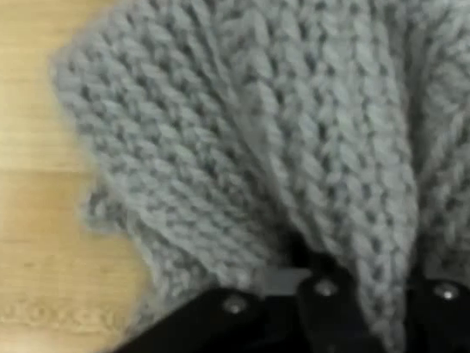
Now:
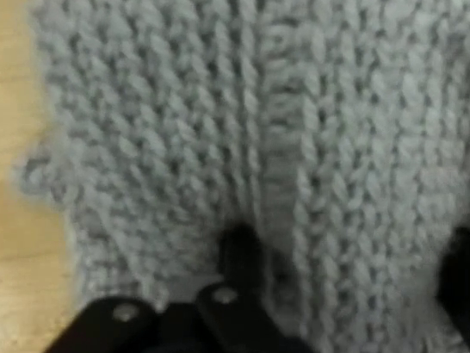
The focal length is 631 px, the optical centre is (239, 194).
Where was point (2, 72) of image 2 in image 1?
[4, 74]
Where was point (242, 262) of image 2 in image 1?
moved
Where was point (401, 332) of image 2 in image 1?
out of view
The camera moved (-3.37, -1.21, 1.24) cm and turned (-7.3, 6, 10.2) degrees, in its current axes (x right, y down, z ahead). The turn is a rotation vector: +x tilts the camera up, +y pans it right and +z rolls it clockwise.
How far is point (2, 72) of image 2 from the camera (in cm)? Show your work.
Same point in image 1: (4, 74)
Lens distortion: small
Without the rotation = (4, 74) rotated by (7.3, -6, -10.2) degrees = (-110, 34)
Parallax in x = -110 - 2 = -112 px
Pixels from centre = -110 - 239 = -349 px
Depth = (focal length * move right - pixels from centre * move ahead) / parallax = (631 * (-3.37) - (-349) * 1.24) / (-112) = (-2126.47 - (-432.76)) / (-112) = -1693.71 / (-112) = 15.1 cm
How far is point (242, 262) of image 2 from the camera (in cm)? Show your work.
Same point in image 1: it moved, so can't triangulate
Depth: about 14.0 cm
